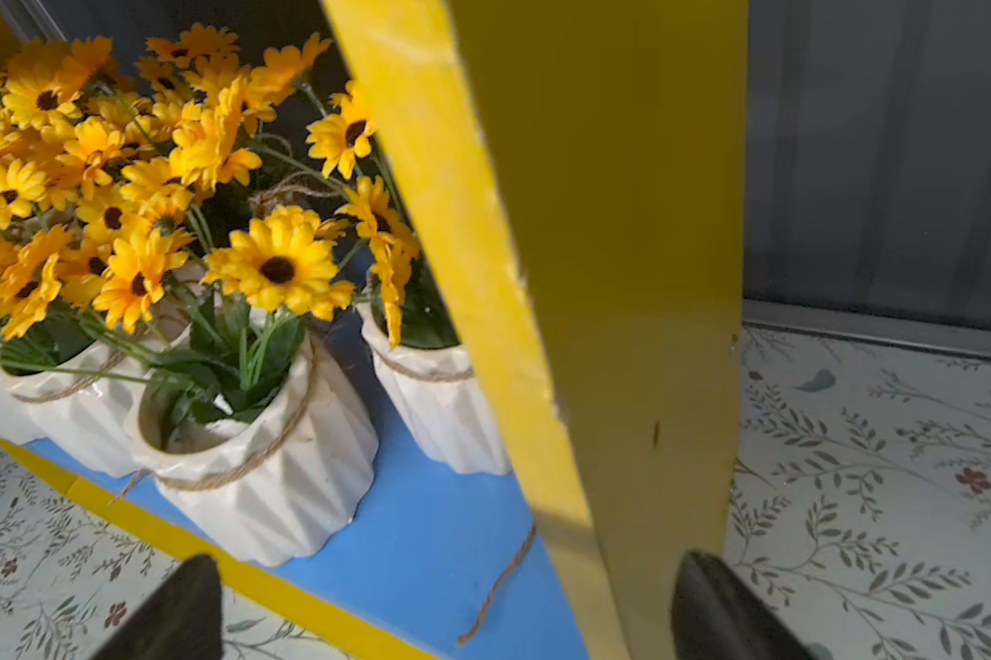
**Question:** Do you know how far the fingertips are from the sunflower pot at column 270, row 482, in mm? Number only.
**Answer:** 173

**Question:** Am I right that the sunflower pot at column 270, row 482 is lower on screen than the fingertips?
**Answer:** No

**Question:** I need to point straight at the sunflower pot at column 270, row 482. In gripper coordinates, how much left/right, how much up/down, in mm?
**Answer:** 76 to the left and 102 down

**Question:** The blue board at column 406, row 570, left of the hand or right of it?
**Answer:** left

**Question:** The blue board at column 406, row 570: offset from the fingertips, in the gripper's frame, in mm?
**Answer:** 25 to the left, 153 down and 120 forward

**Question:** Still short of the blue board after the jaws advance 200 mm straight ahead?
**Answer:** No

